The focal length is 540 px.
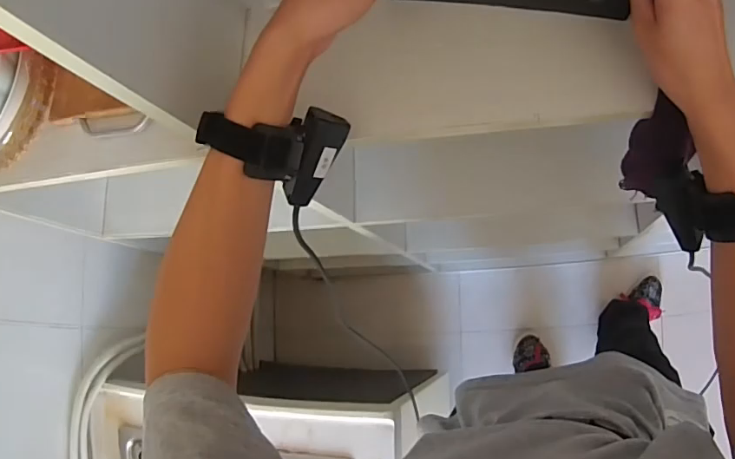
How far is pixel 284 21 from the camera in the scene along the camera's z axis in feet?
1.023

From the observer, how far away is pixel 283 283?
5.295ft

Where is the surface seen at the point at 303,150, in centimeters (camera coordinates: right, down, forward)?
(-4.5, -5.5, 37.0)

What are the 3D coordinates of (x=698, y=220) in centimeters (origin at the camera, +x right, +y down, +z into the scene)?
(24.0, -0.2, 33.7)

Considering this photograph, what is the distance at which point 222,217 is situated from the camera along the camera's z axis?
0.332 metres

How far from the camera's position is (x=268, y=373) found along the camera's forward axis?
63.47 inches

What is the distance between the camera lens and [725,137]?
0.930 ft

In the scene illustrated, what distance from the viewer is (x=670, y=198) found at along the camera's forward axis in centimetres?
36.2

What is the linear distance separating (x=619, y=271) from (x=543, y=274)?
0.748ft

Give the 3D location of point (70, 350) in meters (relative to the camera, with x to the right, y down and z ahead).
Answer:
(-0.541, 0.230, 0.853)

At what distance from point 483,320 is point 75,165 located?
118.4cm

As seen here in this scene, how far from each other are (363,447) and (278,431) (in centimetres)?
13.7

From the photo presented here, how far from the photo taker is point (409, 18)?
40.8 cm

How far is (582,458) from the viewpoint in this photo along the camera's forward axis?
14.09 inches

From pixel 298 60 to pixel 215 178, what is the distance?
0.092 m

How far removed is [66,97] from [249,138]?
30.3 centimetres

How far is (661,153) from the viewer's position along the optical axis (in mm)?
372

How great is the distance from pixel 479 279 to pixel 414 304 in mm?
199
